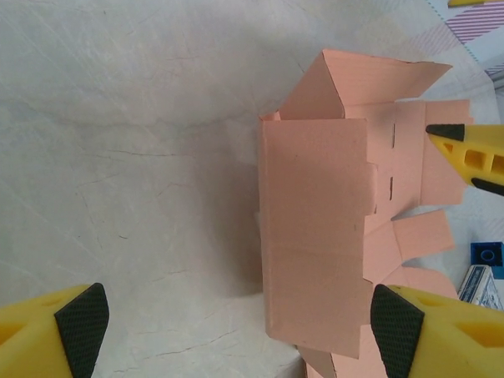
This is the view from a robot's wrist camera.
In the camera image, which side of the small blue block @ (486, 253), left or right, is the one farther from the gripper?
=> right
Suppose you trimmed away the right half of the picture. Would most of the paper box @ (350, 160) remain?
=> no
